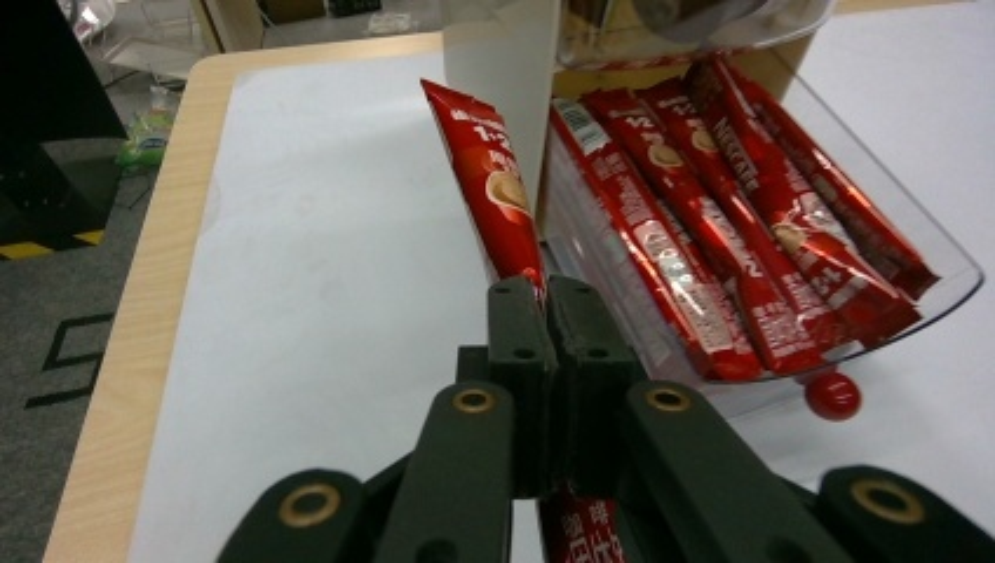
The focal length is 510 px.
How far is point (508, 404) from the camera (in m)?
0.07
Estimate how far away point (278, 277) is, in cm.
25.4
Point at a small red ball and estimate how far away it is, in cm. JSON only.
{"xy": [831, 395], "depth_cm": 17.5}
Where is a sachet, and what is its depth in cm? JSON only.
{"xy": [493, 195], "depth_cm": 13.0}
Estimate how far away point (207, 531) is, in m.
0.18
